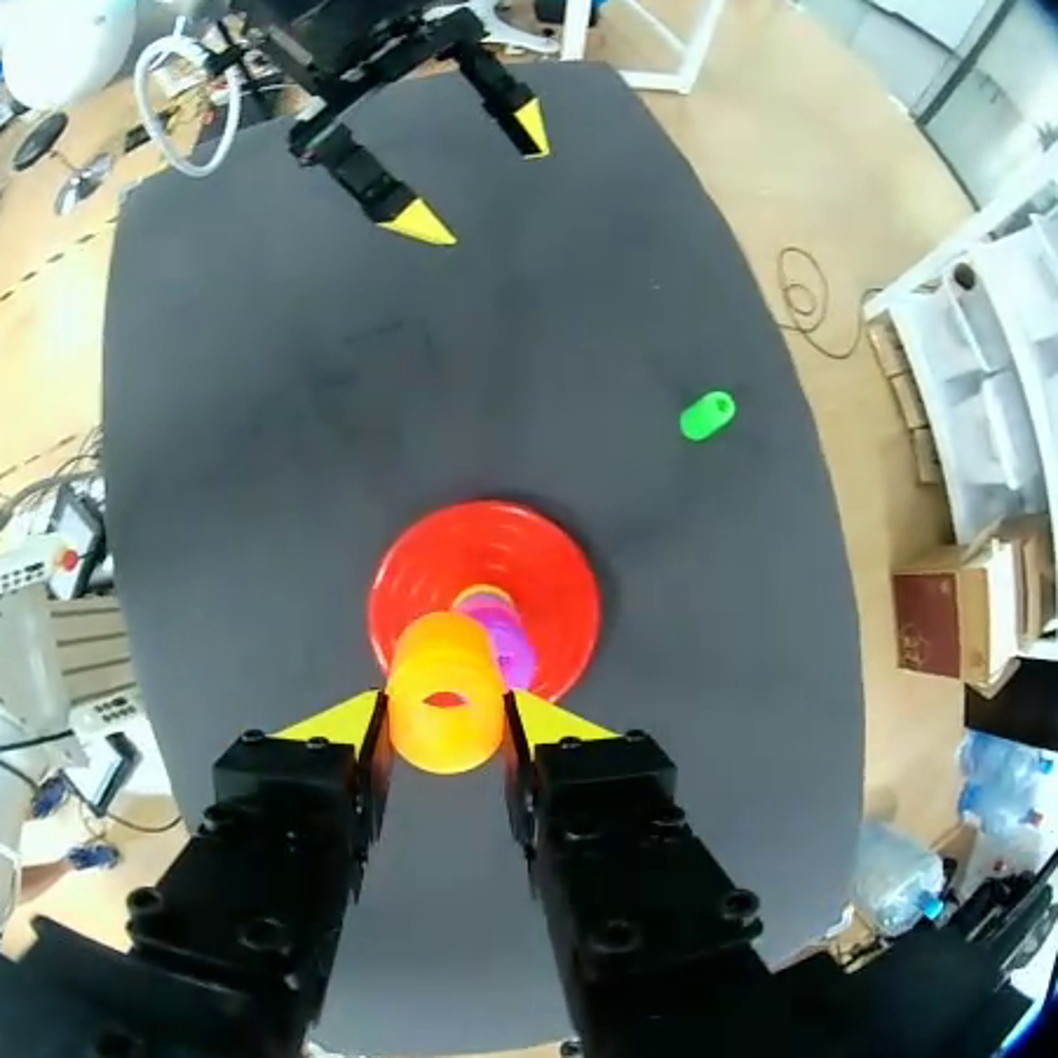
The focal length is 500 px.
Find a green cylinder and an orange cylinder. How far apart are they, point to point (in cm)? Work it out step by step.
Green cylinder: at (711, 414), depth ~ 33.8 cm
Orange cylinder: at (446, 686), depth ~ 10.7 cm
Difference in the image plane ~ 22.5 cm
Depth difference = 33.8 - 10.7 = 23.1 cm
Straight-line distance = sqrt(difference in the image plane**2 + depth difference**2) = sqrt(22.5**2 + 23.1**2) = 32.2 cm
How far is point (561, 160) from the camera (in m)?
0.41
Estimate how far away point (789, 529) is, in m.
0.36
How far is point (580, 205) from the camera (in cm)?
40.1
